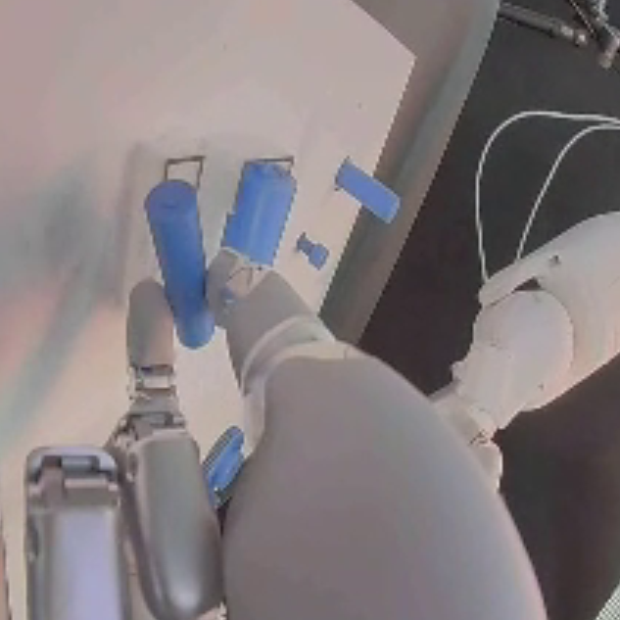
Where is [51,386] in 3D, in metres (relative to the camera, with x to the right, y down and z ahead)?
(-0.097, 0.020, 0.127)

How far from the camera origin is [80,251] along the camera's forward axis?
0.117 metres

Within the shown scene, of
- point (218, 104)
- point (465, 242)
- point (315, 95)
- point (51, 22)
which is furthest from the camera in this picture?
point (465, 242)

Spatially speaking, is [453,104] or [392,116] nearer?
[392,116]

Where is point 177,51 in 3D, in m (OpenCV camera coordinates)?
(-0.040, -0.070, 0.119)

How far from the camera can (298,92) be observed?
0.193 m

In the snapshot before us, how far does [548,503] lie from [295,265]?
1.060 meters

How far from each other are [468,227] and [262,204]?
69.0cm

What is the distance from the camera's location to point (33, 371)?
116mm

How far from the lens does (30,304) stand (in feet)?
0.347

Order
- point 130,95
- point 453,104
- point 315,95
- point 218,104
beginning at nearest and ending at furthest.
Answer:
point 130,95 < point 218,104 < point 315,95 < point 453,104

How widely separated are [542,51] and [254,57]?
0.695m

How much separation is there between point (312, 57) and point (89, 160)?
12.5 centimetres

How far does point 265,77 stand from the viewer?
165 mm

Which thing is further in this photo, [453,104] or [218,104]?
[453,104]

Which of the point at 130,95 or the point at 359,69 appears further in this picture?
the point at 359,69

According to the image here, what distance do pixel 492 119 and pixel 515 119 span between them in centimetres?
4.3

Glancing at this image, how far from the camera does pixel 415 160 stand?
51.5cm

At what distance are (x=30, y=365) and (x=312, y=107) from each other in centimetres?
17.1

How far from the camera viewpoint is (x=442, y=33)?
0.370 metres

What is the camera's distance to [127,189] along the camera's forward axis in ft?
0.410

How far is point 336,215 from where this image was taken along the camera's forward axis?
0.319m

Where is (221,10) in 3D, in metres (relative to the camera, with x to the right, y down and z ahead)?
(-0.027, -0.086, 0.127)
